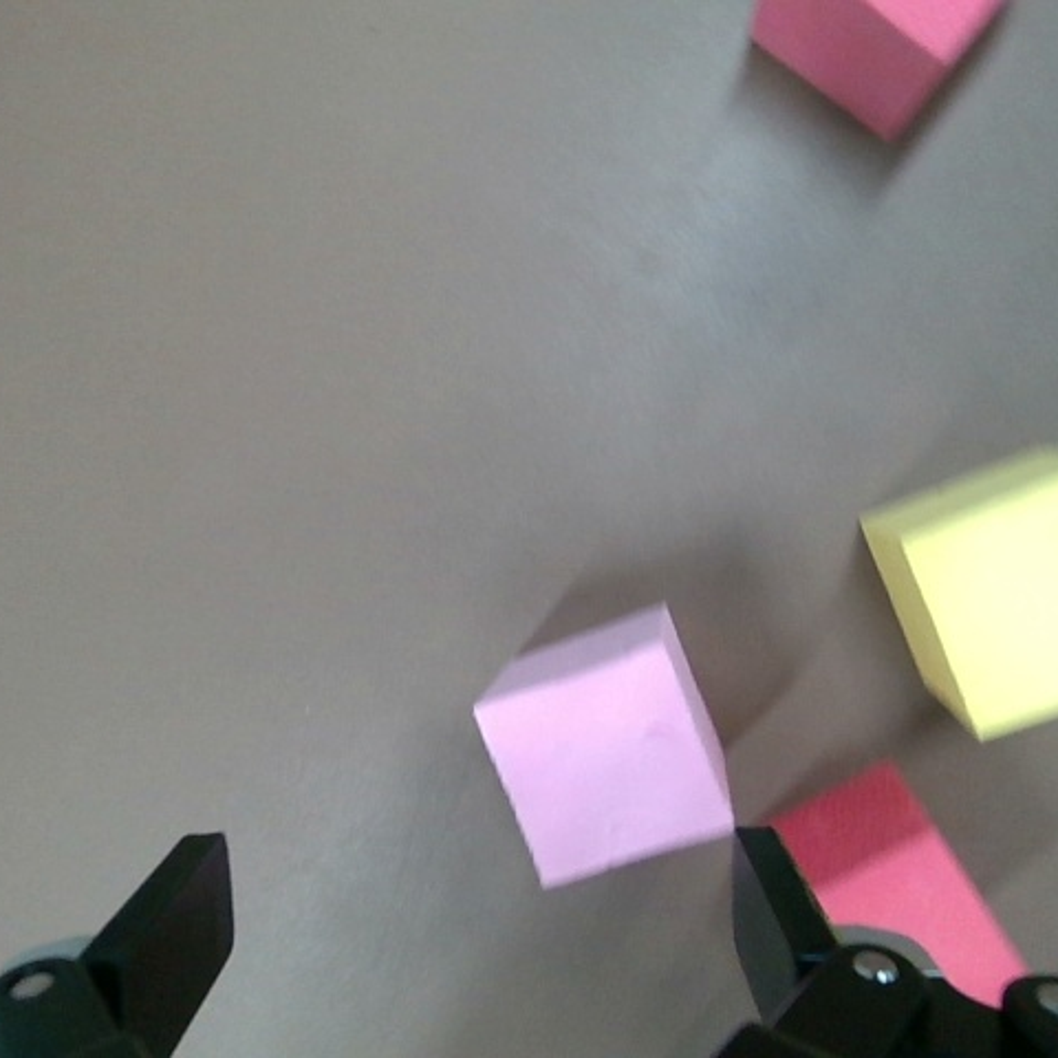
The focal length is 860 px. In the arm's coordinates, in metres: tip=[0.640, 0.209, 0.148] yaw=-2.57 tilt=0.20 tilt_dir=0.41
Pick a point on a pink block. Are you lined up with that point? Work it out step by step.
Pink block: pixel (594, 726)
Where the gripper would land: (563, 701)
Error right in the picture ≈ 0.009 m
Error up in the picture ≈ -0.008 m
Picture right, in the arm's axes = (cos(yaw), sin(yaw)) = (cos(-2.57), sin(-2.57)) = (-0.841, -0.541)
Picture up, in the arm's axes = (-sin(yaw), cos(yaw)) = (0.541, -0.841)
Move = error right × picture right + error up × picture up = 0.009 × (-0.841, -0.541) + (-0.008) × (0.541, -0.841) = (-0.012, 0.002) m
New position = tip + move = (0.640, 0.209) + (-0.012, 0.002) = (0.628, 0.211) m
Length of the move = √((-0.012)² + 0.002²) = 0.012 m
Lined up (within 0.02 m)? 0.012 < 0.02, so yes
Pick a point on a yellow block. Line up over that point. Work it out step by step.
Yellow block: pixel (1041, 600)
Where the gripper would land: (563, 701)
Error right in the picture ≈ 0.133 m
Error up in the picture ≈ 0.032 m
Picture right, in the arm's axes = (cos(yaw), sin(yaw)) = (cos(-2.57), sin(-2.57)) = (-0.841, -0.541)
Picture up, in the arm's axes = (-sin(yaw), cos(yaw)) = (0.541, -0.841)
Move = error right × picture right + error up × picture up = 0.133 × (-0.841, -0.541) + 0.032 × (0.541, -0.841) = (-0.095, -0.099) m
New position = tip + move = (0.640, 0.209) + (-0.095, -0.099) = (0.545, 0.110) m
Length of the move = √((-0.095)² + (-0.099)²) = 0.137 m
Lined up to begin with (within 0.02 m)? 0.137 ≥ 0.02, so no
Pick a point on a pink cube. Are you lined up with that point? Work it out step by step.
Pink cube: pixel (873, 56)
Where the gripper would land: (563, 701)
Error right in the picture ≈ 0.088 m
Error up in the picture ≈ 0.186 m
Picture right, in the arm's axes = (cos(yaw), sin(yaw)) = (cos(-2.57), sin(-2.57)) = (-0.841, -0.541)
Picture up, in the arm's axes = (-sin(yaw), cos(yaw)) = (0.541, -0.841)
Move = error right × picture right + error up × picture up = 0.088 × (-0.841, -0.541) + 0.186 × (0.541, -0.841) = (0.027, -0.204) m
New position = tip + move = (0.640, 0.209) + (0.027, -0.204) = (0.667, 0.005) m
Length of the move = √(0.027² + (-0.204)²) = 0.206 m
Lined up (within 0.02 m)? 0.206 ≥ 0.02, so no
